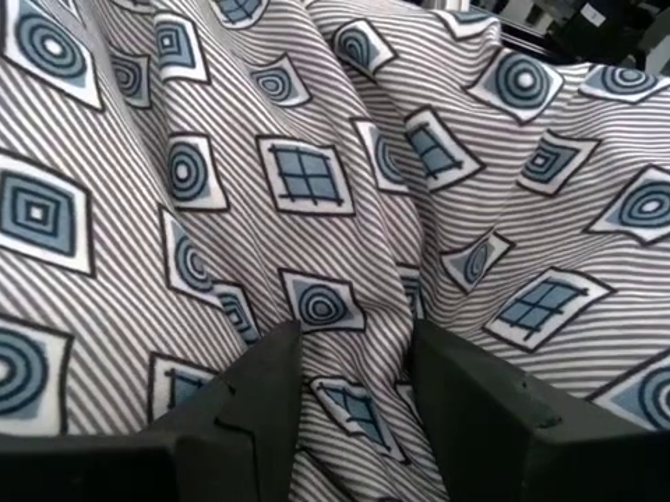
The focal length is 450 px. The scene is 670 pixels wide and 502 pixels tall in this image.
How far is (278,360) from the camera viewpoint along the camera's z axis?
0.081 metres

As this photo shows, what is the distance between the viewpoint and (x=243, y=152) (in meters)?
0.109

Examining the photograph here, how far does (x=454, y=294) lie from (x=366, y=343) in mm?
29

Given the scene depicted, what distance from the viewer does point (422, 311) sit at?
4.44 inches

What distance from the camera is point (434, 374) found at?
0.089m

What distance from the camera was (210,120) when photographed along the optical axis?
0.108 m

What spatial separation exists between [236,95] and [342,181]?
3.4 centimetres

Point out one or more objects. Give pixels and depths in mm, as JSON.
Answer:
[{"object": "cloth", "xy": [353, 314], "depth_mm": 102}]

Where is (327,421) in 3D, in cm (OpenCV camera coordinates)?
(-0.2, 3.5, 9.2)

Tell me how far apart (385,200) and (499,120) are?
3.7 cm

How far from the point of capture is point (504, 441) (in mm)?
64

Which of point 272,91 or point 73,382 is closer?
point 73,382

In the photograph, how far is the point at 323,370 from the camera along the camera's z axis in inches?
3.84

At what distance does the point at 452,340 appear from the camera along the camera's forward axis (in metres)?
0.092

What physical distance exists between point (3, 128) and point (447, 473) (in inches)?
4.13

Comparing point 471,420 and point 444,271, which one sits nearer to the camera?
point 471,420

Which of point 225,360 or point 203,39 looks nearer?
point 225,360

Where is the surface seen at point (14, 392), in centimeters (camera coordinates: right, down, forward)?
(-4.9, 2.1, 6.5)
